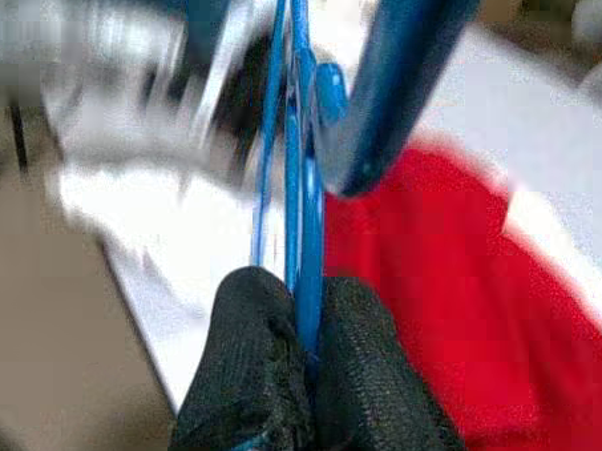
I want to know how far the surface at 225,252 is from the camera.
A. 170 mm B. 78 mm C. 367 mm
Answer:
C. 367 mm
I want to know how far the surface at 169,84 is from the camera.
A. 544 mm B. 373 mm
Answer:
B. 373 mm
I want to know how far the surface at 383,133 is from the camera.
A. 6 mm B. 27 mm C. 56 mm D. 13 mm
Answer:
C. 56 mm
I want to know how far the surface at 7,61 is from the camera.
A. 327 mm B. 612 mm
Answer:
A. 327 mm
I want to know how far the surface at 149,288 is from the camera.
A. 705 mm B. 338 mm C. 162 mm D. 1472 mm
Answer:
B. 338 mm
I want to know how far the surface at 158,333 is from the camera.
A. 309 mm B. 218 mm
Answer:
A. 309 mm
